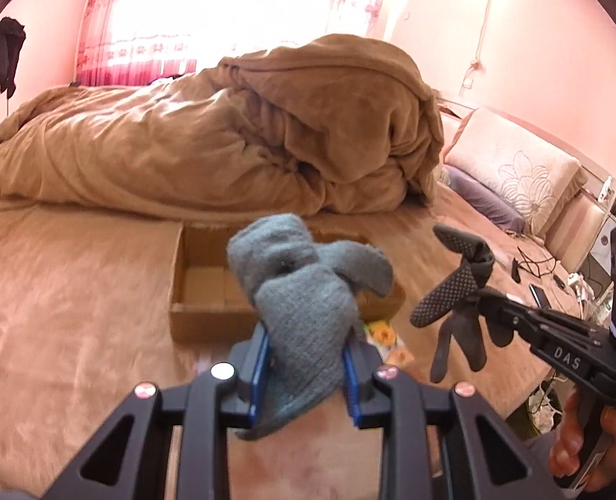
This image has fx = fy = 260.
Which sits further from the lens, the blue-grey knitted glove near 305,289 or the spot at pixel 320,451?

the spot at pixel 320,451

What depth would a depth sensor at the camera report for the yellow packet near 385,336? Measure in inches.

10.4 inches

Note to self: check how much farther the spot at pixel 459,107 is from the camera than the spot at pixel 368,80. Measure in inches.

44.4 inches

